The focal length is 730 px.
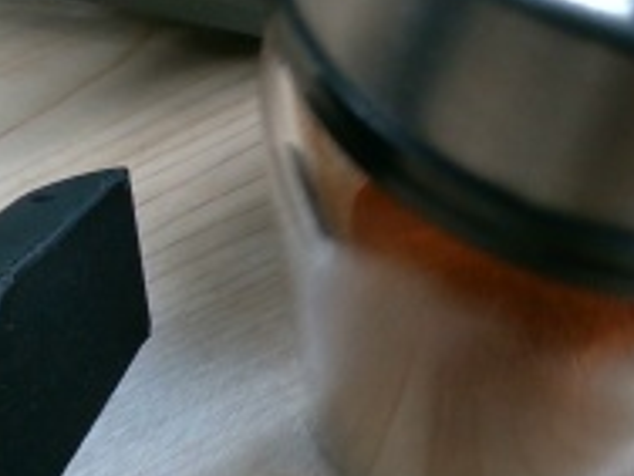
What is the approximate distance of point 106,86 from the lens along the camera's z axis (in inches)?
6.47

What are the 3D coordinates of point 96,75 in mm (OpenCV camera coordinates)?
(-47, -36, 165)

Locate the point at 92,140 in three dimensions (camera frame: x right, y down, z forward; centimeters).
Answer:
(-4.6, -2.0, 15.8)

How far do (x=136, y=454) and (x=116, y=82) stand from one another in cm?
7.9

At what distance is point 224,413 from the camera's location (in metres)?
0.134

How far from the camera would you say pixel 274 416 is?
134mm

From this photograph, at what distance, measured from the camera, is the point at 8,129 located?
6.21 inches

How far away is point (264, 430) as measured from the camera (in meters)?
0.133

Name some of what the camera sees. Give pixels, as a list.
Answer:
- silver-lidded jar [494, 298]

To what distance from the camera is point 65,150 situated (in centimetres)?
15.6

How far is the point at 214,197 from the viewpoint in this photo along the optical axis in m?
0.153

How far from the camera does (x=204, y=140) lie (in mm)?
158
